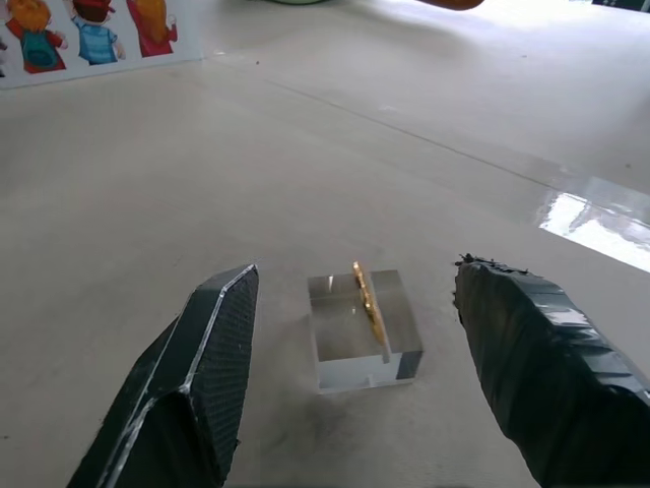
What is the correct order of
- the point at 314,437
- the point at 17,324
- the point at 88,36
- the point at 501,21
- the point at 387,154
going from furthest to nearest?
1. the point at 501,21
2. the point at 88,36
3. the point at 387,154
4. the point at 17,324
5. the point at 314,437

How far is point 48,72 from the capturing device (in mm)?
254

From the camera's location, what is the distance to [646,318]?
5.06 inches

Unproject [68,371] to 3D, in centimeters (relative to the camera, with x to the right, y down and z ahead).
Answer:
(-7.5, 3.8, 11.8)

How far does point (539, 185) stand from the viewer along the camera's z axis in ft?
0.601

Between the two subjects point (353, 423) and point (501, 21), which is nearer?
point (353, 423)

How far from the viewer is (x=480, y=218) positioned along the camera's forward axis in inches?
6.53

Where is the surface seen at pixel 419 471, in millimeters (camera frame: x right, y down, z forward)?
(25, 56, 97)

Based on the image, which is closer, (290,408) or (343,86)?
(290,408)

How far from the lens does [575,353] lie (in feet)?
0.200

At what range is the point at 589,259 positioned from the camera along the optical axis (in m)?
0.149

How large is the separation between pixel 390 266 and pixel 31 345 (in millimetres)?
121

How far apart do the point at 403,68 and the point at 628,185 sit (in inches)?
6.32

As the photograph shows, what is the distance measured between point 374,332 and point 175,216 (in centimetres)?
10.3

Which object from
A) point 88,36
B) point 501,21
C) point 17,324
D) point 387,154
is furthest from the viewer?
point 501,21

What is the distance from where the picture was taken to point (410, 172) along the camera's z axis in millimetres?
191

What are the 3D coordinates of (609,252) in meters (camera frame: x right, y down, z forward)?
(0.112, 0.003, 0.152)

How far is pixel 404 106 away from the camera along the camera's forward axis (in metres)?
0.239

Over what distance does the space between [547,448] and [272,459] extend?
0.211ft

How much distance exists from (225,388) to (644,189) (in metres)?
0.208

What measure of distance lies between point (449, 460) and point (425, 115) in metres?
0.187

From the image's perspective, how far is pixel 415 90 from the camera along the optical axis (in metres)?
0.254

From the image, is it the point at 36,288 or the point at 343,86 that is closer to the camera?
the point at 36,288
